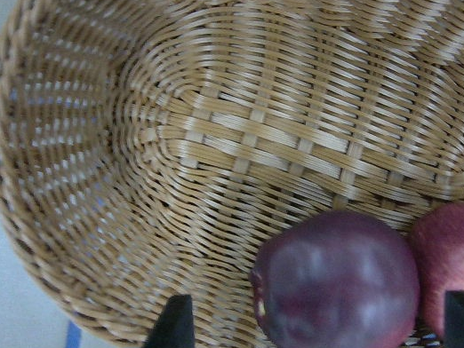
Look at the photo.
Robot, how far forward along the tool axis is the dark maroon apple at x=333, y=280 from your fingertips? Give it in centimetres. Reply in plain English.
The along-axis distance from the fingertips to the dark maroon apple at x=333, y=280 works out to 4.0 centimetres.
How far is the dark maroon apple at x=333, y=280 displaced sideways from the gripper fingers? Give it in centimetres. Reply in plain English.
Taken left-right from the claw, the dark maroon apple at x=333, y=280 is located 1.2 centimetres right.
